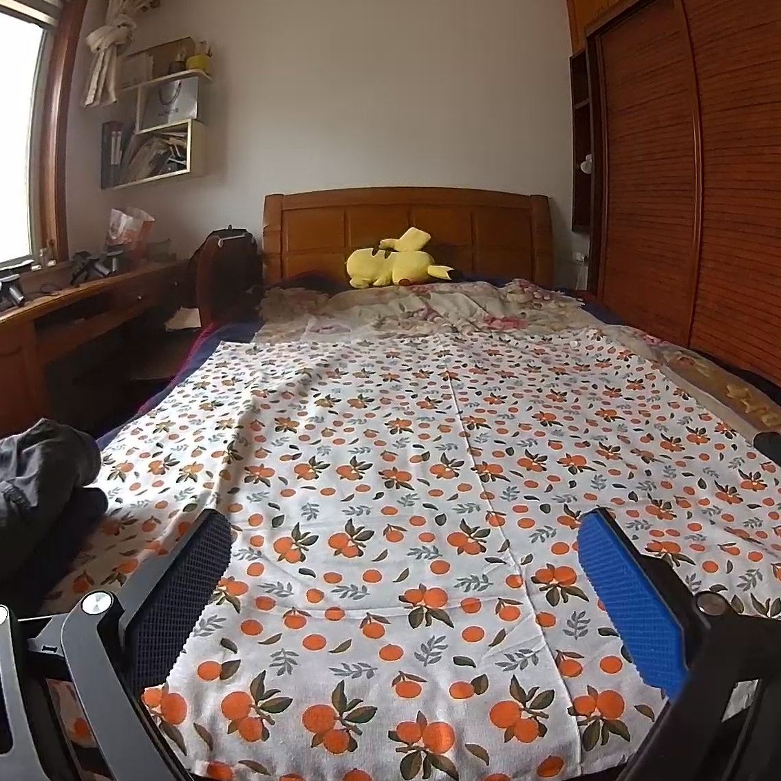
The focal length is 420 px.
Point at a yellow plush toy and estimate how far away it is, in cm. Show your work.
Position in the image: (400, 261)
Opposite edges: (346, 263), (428, 253)
Size in the image = sqrt((428 - 346)^2 + (263 - 253)^2) = 83 px
True size: about 37.6 cm
Distance = focal length * true size / size in the image = 420 * 37.6 / 83 = 190.3 cm
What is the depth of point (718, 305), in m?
0.985
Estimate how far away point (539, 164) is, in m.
1.976
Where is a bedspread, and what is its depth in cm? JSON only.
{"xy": [404, 630], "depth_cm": 35.0}
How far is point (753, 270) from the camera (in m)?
0.816
